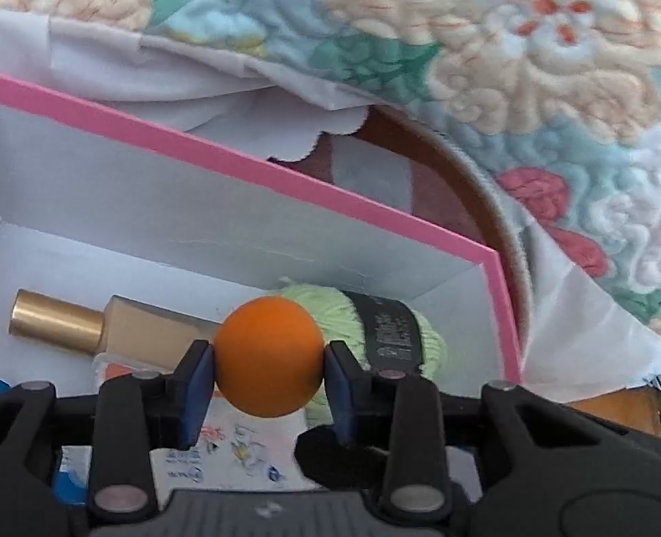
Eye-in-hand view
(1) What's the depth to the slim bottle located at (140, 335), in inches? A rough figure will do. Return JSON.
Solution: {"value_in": 9}
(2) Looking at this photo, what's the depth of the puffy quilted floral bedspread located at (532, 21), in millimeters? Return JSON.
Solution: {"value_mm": 175}
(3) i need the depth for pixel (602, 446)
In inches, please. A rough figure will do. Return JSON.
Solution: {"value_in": 3}
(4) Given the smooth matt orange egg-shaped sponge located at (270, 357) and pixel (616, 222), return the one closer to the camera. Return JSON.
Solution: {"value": "smooth matt orange egg-shaped sponge located at (270, 357)"}
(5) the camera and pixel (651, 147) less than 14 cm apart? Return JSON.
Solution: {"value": false}
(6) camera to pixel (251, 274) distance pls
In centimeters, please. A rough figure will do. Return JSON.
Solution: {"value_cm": 29}
